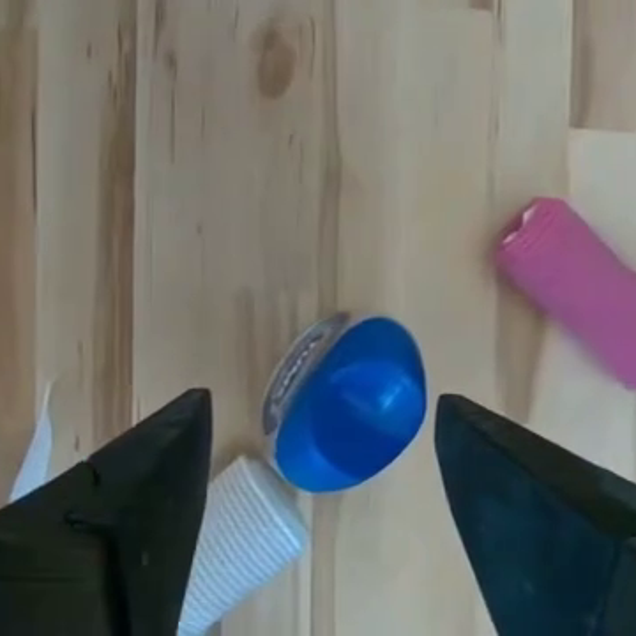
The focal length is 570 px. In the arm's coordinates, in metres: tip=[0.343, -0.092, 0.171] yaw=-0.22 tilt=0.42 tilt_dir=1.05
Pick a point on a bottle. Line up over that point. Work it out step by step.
Bottle: at (343, 405)
Where the gripper would land: (256, 380)
Offset right in the image ≈ 0.021 m
Offset up in the image ≈ -0.004 m
Image right, in the arm's axes = (cos(yaw), sin(yaw)) = (cos(-0.22), sin(-0.22)) = (0.976, -0.218)
Image up, in the arm's axes = (-sin(yaw), cos(yaw)) = (0.218, 0.976)
Move = offset right × image right + offset up × image up = 0.021 × (0.976, -0.218) + (-0.004) × (0.218, 0.976) = (0.020, -0.008) m
New position = tip + move = (0.343, -0.092) + (0.020, -0.008) = (0.363, -0.100) m
Length of the move = √(0.020² + (-0.008)²) = 0.022 m
Lined up to begin with (within 0.02 m)? 0.022 ≥ 0.02, so no
